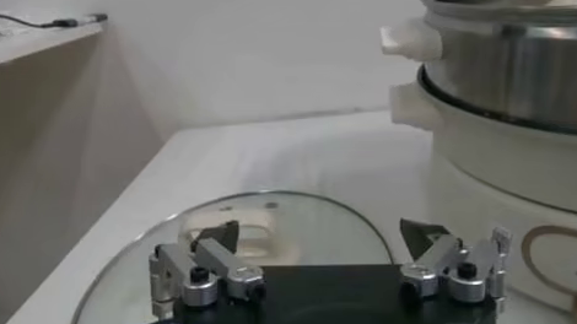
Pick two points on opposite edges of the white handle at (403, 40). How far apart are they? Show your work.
Actual size ≈ 4.7 cm
Edge pixels: (381, 40), (441, 40)
Size in pixels = 441 − 381 = 60 px
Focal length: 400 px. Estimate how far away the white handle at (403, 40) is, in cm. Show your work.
Distance from the camera = focal length × actual size / size in pixels = 400 × 4.7 / 60 = 31.3 cm
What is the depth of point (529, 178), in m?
0.265
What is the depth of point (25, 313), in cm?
36.1
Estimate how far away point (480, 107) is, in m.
0.276
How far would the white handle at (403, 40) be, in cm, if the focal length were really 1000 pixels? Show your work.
Distance from the camera = focal length × actual size / size in pixels = 1000 × 4.7 / 60 = 78.3 cm
